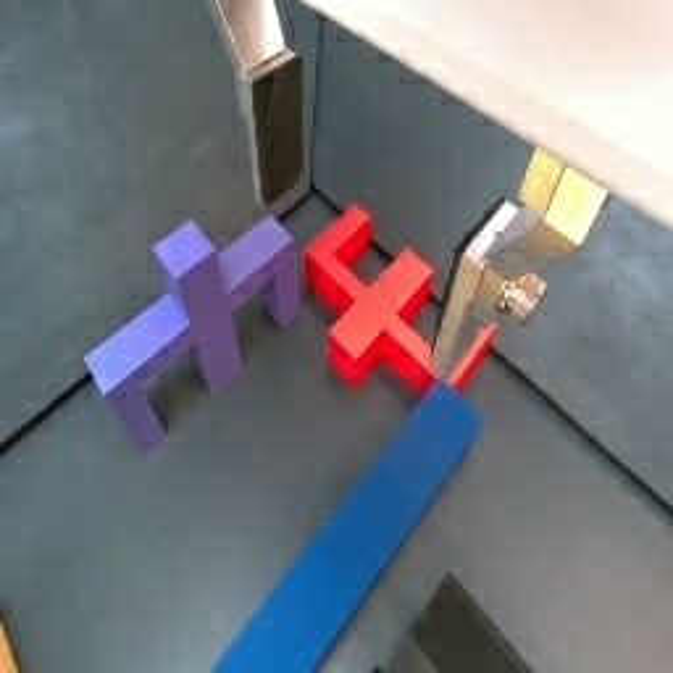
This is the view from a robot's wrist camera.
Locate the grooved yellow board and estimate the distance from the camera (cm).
not in frame
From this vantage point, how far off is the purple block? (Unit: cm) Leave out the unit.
28.2
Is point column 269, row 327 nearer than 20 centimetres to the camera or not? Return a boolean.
false
